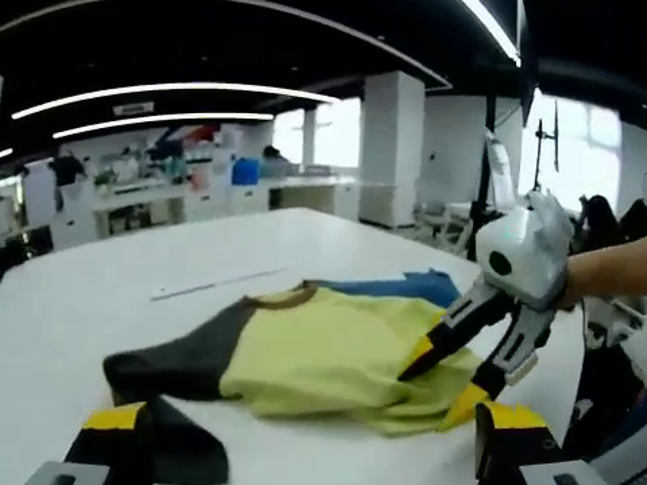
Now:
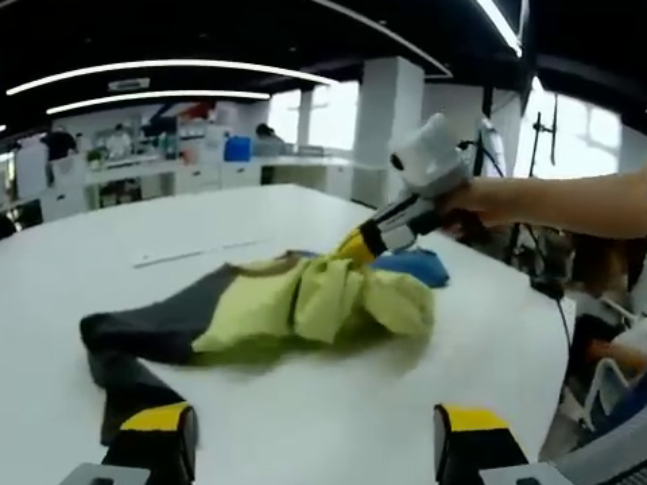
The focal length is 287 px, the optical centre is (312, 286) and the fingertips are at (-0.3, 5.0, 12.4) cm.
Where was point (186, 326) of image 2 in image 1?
[211, 363]
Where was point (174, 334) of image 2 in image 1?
[199, 372]
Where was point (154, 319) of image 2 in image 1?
[178, 357]
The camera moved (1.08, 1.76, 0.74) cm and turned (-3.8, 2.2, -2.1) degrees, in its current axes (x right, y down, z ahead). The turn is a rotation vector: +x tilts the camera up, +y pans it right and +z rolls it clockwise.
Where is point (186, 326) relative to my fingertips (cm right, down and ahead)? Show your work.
Match in image 1: (211, 363)
Lens distortion: too large to triangulate
Depth by eye ≈ 29.8 cm
Right of the camera ≈ -14.2 cm
Down from the camera ≈ 4.5 cm
Offset = (right, down, depth) - fingertips = (-14.2, 4.5, 29.8) - (-0.3, 5.0, 12.4) = (-13.9, -0.5, 17.4) cm
Between the fingers? no
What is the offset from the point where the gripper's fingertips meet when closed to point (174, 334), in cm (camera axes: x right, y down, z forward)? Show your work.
Match in image 1: (199, 372)
Lens distortion: too large to triangulate
Depth by eye ≈ 27.5 cm
Right of the camera ≈ -14.6 cm
Down from the camera ≈ 5.1 cm
Offset = (right, down, depth) - fingertips = (-14.6, 5.1, 27.5) - (-0.3, 5.0, 12.4) = (-14.3, 0.1, 15.1) cm
Between the fingers? no
